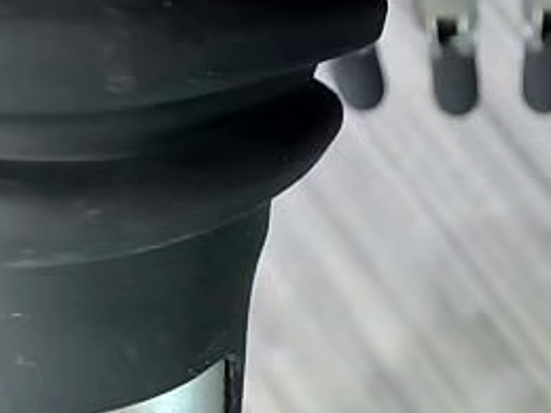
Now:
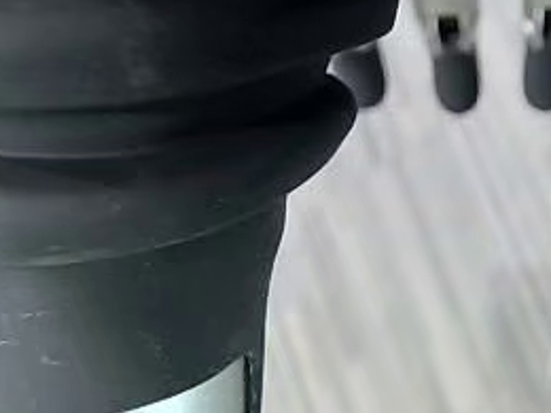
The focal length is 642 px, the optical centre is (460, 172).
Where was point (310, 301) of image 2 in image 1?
hidden
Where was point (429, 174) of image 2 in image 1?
hidden
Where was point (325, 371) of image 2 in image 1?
[271, 351]
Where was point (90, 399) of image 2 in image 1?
on the gripper
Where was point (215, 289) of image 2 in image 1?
on the gripper
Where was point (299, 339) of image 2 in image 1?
hidden
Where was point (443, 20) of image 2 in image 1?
on the gripper
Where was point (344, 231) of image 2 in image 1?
hidden
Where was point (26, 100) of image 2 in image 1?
on the gripper
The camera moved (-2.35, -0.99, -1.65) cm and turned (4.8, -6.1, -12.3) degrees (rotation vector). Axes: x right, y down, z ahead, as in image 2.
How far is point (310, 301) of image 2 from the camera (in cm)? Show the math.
In image 1: hidden, so can't triangulate
Depth by eye ≈ 73.6 cm
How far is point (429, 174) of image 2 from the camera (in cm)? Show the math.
In image 1: hidden, so can't triangulate
Depth by eye ≈ 68.0 cm
